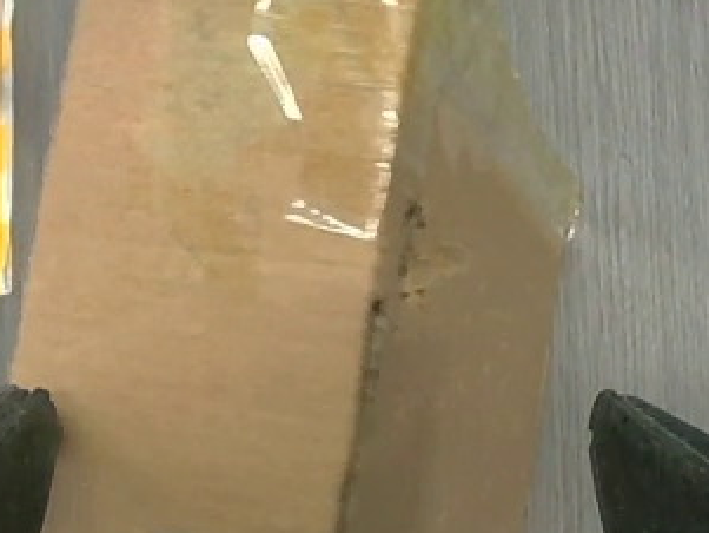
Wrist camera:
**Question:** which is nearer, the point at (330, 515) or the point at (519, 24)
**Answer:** the point at (330, 515)

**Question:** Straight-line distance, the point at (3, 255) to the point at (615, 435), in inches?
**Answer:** 15.9 inches

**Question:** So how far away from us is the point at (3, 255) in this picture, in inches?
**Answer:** 18.7 inches

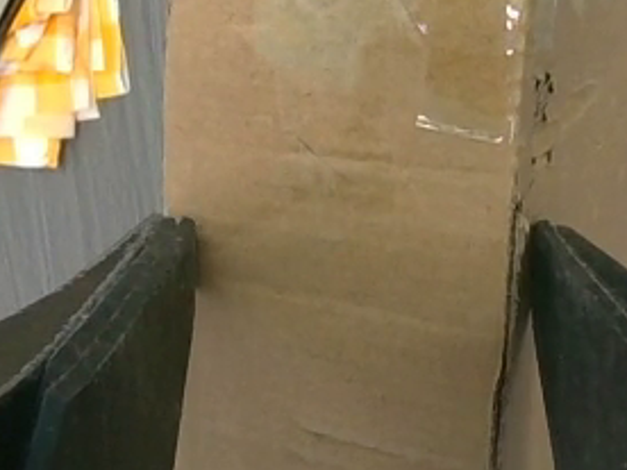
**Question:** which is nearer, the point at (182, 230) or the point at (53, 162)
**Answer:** the point at (182, 230)

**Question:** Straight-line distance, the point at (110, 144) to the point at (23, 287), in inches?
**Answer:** 4.1 inches

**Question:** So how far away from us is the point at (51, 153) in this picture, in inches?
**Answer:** 19.0 inches

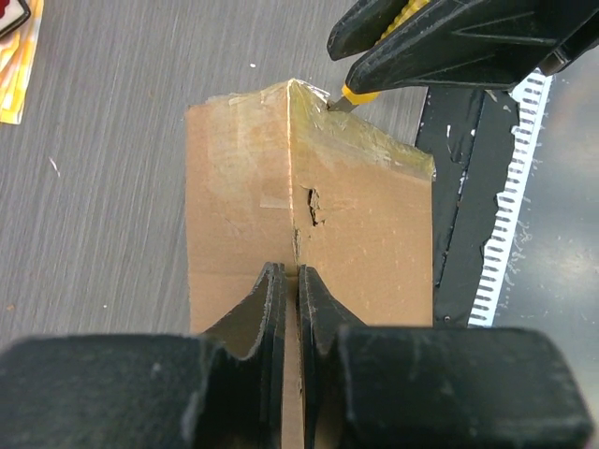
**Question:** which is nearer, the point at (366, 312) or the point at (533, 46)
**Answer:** the point at (533, 46)

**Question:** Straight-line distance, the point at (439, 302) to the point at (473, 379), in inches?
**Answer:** 15.6 inches

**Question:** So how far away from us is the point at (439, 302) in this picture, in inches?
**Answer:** 15.7 inches

